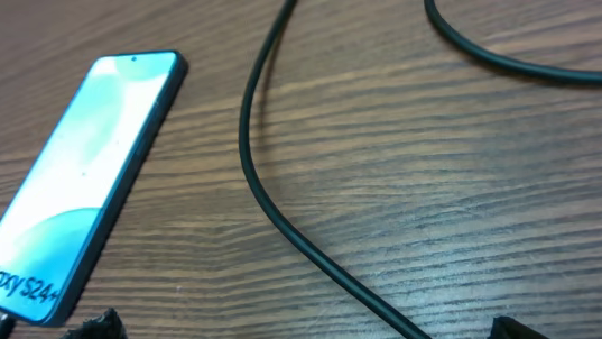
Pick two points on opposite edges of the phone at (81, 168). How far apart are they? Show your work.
True size ≈ 15.7 cm
Edges: (9, 314), (139, 53)
Apparent size = √((139 − 9)² + (314 − 53)²) = 292 px
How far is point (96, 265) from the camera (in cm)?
17.3
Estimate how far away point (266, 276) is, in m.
0.142
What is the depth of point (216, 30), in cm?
22.1
